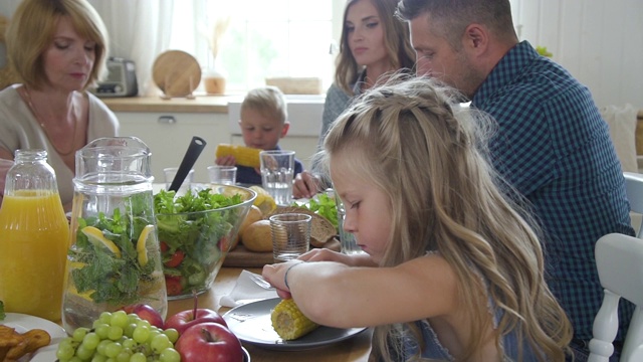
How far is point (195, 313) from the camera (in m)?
0.930
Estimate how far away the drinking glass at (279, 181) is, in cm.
207.2
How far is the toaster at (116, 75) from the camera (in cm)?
412.5
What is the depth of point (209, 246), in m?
1.262
